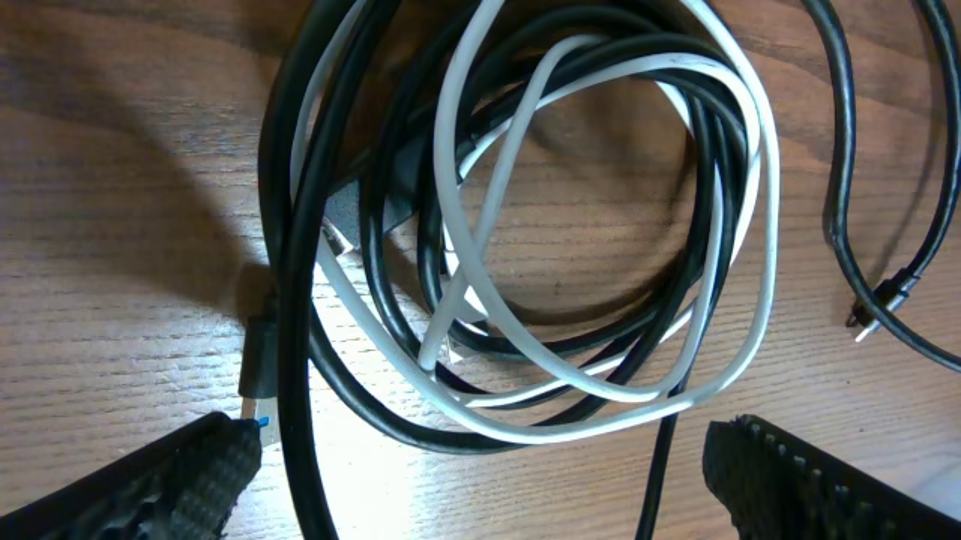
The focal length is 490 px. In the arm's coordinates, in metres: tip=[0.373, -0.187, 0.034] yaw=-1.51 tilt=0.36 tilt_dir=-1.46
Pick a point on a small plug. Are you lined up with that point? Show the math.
Small plug: at (892, 293)
Going straight down, the gripper lands at: (426, 335)
Error right in the picture ≈ 0.176 m
Error up in the picture ≈ -0.012 m (measured in the arm's xy plane; from this camera angle, the point appears above the landing spot)
Picture right, in the arm's axes = (cos(yaw), sin(yaw)) = (cos(-1.51), sin(-1.51)) = (0.061, -0.998)
Picture up, in the arm's axes = (-sin(yaw), cos(yaw)) = (0.998, 0.061)
Move = error right × picture right + error up × picture up = 0.176 × (0.061, -0.998) + (-0.012) × (0.998, 0.061) = (-0.001, -0.176) m
Goal = tip + move = (0.373, -0.187) + (-0.001, -0.176) = (0.372, -0.363) m
Length of the move = √((-0.001)² + (-0.176)²) = 0.176 m
Lined up (within 0.02 m)? 0.176 ≥ 0.02, so no
